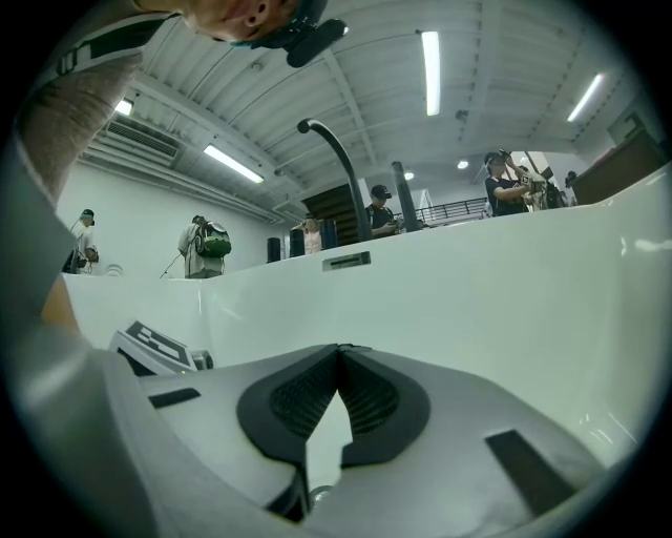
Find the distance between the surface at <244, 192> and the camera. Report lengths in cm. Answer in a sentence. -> The surface at <244, 192> lies at roughly 327.0 cm from the camera.
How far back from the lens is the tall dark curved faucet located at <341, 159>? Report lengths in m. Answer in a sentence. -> From the lens, the tall dark curved faucet located at <341, 159> is about 0.377 m away.
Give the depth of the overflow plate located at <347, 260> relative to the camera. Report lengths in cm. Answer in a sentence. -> Relative to the camera, the overflow plate located at <347, 260> sits at a depth of 33.5 cm.
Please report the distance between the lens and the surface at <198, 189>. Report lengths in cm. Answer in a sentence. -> Measured from the camera, the surface at <198, 189> is 228.1 cm away.
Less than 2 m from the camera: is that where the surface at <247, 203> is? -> No.
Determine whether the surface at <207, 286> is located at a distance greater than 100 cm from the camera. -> No.
